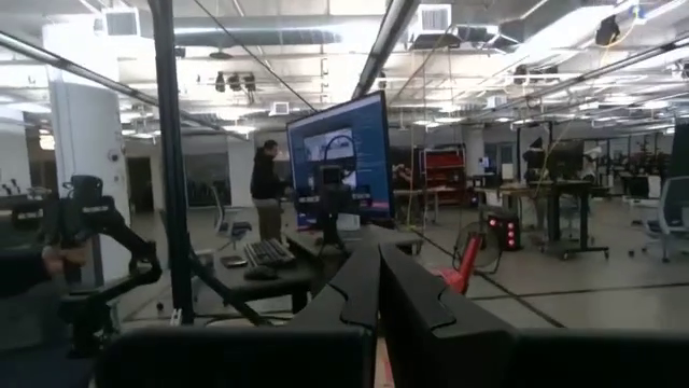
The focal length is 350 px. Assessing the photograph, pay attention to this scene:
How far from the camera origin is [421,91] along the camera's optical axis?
489.1 centimetres

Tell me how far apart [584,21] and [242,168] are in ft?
14.075

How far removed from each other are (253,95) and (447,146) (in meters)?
2.797

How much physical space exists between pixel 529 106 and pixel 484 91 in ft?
2.548

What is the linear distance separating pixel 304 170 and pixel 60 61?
3174 mm

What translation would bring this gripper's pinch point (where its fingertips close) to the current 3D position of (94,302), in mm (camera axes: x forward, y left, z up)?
(743, 625, -239)

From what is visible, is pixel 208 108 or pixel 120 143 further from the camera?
pixel 208 108

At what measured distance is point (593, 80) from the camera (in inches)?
190.56

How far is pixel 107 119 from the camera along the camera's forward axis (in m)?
3.654

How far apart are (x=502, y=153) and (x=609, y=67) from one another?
1652 mm

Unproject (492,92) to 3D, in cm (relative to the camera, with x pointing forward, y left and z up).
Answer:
(482.4, -204.2, 145.0)

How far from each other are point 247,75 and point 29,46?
80.57 inches

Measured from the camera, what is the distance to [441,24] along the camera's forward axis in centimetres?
345.9

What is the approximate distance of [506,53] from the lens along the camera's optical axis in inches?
178.42

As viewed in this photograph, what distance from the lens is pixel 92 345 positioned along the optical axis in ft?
2.824

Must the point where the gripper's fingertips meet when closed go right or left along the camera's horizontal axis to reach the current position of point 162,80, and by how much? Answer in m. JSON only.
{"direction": "left", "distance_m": 0.427}

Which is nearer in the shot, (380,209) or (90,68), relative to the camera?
(380,209)

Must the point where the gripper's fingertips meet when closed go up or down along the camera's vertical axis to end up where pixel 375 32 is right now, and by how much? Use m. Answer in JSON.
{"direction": "up", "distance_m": 1.690}

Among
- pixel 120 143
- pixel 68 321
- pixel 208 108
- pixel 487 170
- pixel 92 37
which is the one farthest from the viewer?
pixel 487 170

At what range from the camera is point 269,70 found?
4.184 m

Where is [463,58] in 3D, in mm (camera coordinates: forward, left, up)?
(4590, -1561, 1819)

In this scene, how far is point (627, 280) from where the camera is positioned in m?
3.791

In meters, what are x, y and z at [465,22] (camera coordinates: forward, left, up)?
(3.652, -1.267, 1.834)

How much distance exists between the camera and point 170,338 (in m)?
0.035

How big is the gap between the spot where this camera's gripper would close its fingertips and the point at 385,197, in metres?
1.087

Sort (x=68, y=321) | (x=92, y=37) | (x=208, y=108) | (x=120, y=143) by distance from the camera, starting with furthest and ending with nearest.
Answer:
1. (x=208, y=108)
2. (x=120, y=143)
3. (x=92, y=37)
4. (x=68, y=321)
